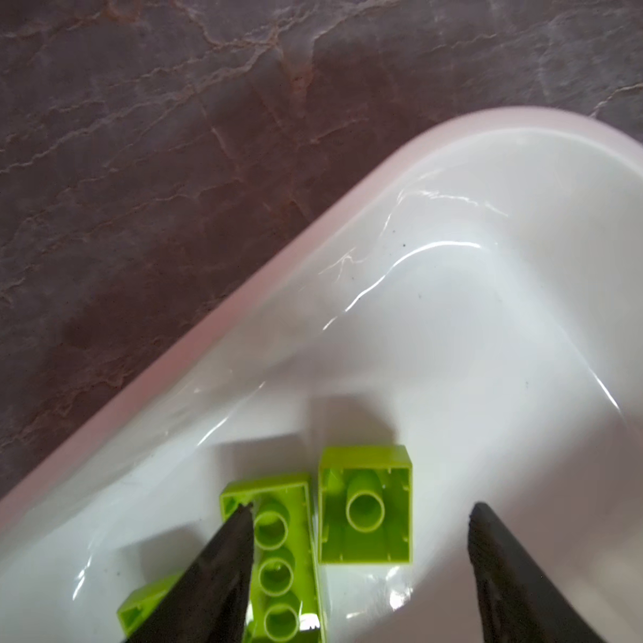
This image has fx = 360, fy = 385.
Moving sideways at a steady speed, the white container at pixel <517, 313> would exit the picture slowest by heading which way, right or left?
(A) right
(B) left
B

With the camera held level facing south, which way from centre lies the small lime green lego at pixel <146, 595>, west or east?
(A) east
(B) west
A

